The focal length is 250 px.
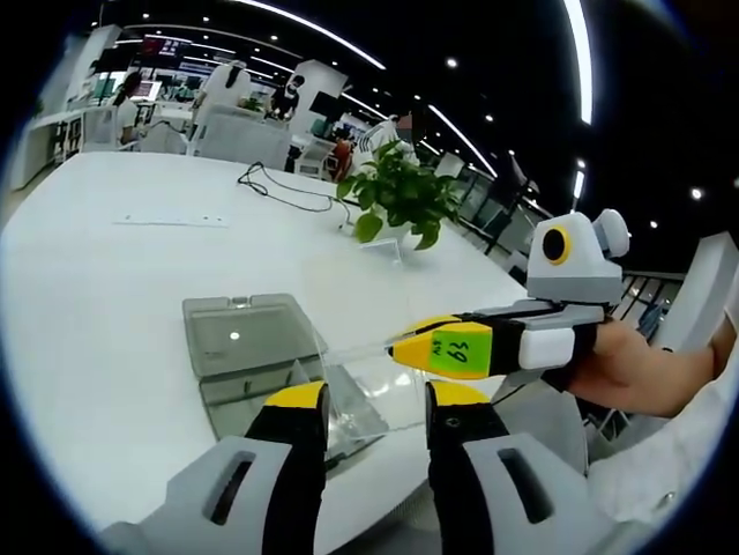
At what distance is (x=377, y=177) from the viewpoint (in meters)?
0.657

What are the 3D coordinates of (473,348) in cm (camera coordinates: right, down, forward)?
(4.6, 3.4, 10.4)

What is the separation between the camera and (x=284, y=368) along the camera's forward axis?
23.6 centimetres

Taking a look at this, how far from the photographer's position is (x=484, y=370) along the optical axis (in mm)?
103

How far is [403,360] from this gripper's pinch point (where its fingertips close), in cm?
2.1

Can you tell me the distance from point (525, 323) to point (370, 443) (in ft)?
0.607

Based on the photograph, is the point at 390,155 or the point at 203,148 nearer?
the point at 390,155

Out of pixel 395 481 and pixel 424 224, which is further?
pixel 424 224

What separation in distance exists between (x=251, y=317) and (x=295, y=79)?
4.398 meters

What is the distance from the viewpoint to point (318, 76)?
12.608 ft

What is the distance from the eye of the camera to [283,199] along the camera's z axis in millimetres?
733

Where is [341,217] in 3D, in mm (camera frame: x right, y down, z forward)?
(-118, -204, 832)

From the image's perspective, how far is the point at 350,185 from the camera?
25.15 inches

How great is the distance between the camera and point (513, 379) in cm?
11.5

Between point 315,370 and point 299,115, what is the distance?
5105mm

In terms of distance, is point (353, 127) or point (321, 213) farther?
point (353, 127)

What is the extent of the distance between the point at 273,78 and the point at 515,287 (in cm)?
561.7

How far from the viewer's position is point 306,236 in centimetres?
59.5

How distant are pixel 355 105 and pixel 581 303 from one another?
5.873 m

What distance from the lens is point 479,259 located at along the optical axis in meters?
1.474

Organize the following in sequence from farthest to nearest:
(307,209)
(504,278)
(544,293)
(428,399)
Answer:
(504,278)
(307,209)
(544,293)
(428,399)

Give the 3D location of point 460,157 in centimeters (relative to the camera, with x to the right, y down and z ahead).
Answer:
(194.6, -270.3, 486.3)

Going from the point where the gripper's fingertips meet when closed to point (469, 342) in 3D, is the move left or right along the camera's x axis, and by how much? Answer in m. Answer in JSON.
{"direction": "right", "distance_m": 0.040}

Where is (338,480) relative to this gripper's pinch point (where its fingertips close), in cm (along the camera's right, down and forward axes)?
(-4.0, 15.0, 6.7)

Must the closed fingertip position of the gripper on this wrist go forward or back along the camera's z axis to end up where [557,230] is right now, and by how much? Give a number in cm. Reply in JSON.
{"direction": "forward", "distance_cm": 2.0}

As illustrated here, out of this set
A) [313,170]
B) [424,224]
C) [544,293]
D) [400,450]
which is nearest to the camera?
[544,293]

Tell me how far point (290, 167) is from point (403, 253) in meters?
2.370
